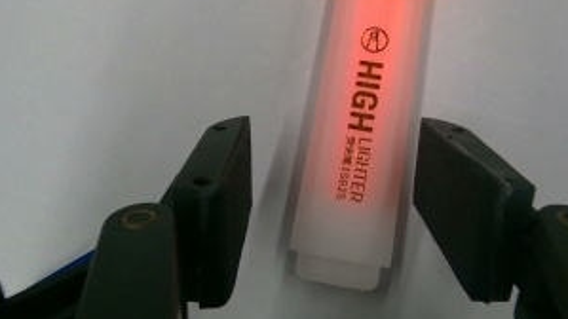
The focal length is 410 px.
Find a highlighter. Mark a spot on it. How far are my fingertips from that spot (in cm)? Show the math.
Where the fingertips would meet: at (344, 153), depth ≈ 11.2 cm
Highlighter: at (344, 217), depth ≈ 9.4 cm
Ahead = object depth − fingertip depth = 9.4 − 11.2 = -1.8 cm
Right of the fingertips ≈ -0.1 cm
Down from the fingertips ≈ 1.4 cm
Total distance = √(ahead² + right² + down²) = √((-1.8)² + (-0.1)² + 1.4²) = 2.3 cm
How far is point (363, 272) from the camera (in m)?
0.109
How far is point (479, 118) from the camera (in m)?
0.120
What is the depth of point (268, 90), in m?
0.123
